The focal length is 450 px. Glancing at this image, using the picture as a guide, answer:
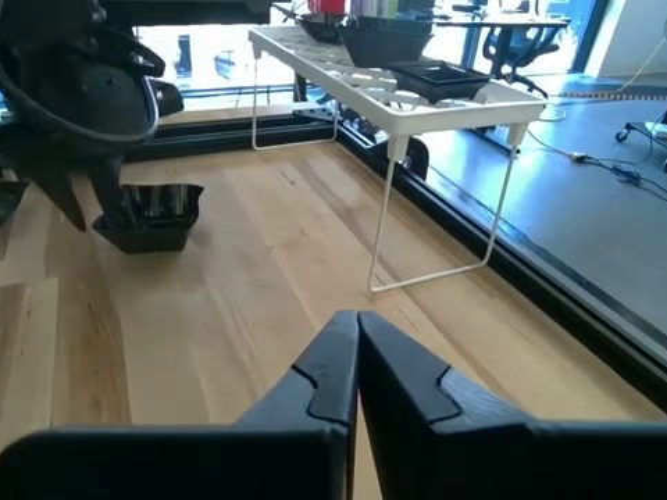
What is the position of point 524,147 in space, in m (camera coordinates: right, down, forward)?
(1.319, -0.707, 3.157)

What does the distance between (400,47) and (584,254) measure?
2005 millimetres

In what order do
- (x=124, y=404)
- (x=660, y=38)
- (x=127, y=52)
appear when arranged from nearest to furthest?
1. (x=124, y=404)
2. (x=127, y=52)
3. (x=660, y=38)

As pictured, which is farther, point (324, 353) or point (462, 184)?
point (462, 184)

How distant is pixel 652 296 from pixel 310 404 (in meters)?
2.224

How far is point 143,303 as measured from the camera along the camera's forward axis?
349 millimetres

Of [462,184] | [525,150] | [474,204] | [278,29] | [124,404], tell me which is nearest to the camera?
[124,404]

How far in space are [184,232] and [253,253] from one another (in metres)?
0.065

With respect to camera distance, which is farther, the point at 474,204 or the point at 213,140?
the point at 474,204

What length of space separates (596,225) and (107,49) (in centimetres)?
252.2

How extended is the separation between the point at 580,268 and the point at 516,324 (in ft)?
6.166

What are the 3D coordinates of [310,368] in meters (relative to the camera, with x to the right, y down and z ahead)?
(-0.004, 0.019, 0.074)

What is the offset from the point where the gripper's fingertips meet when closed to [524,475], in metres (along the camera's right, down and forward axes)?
(0.009, 0.000, -0.072)

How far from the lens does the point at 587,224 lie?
7.655 ft

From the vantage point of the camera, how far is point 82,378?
28.5 centimetres

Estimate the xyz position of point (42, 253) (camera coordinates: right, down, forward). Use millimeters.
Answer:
(-260, 3, 389)

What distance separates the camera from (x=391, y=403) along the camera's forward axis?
0.076 metres

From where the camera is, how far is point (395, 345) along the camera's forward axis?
85 mm

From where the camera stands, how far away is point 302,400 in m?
0.063

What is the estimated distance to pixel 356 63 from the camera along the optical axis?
1.390ft

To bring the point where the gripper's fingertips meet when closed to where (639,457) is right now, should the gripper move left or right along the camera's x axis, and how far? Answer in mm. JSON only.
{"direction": "right", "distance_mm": 17}

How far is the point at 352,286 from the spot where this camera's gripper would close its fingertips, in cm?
27.9

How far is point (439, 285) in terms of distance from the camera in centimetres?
39.7

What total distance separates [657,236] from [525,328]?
2.408 meters

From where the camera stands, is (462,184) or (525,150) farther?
(525,150)

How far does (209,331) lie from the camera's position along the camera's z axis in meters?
0.330

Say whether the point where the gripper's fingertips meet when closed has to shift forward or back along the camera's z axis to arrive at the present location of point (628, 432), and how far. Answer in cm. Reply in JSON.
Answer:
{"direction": "back", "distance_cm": 7.3}
